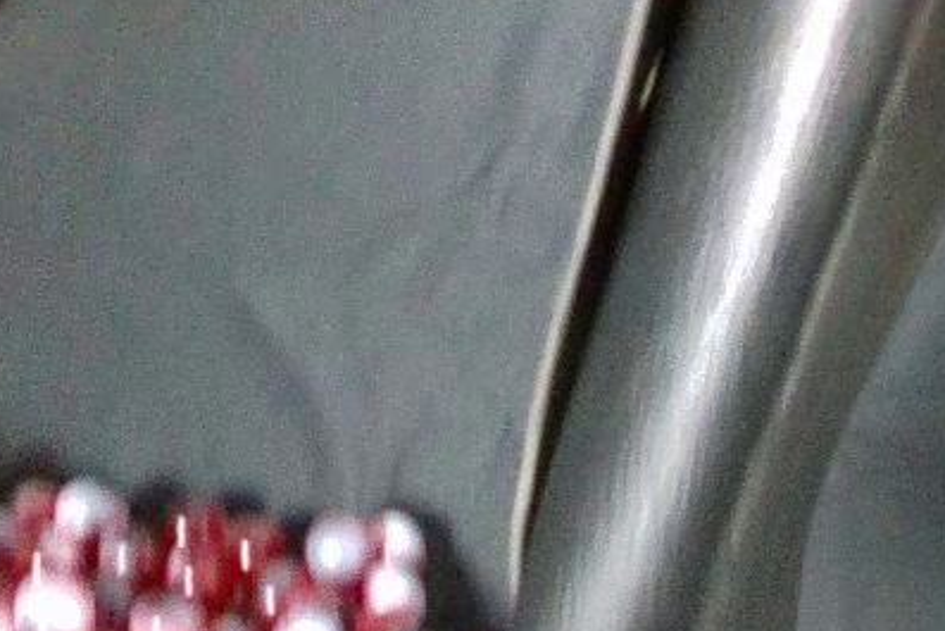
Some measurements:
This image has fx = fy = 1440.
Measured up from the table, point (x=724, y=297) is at 260 mm.
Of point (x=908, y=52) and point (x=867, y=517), point (x=908, y=52) is higher.
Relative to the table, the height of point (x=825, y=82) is 272 mm.
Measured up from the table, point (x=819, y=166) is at 267 mm.
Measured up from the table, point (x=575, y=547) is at 244 mm.
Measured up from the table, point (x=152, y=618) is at 50 mm.
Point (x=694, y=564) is 245 mm above the table.
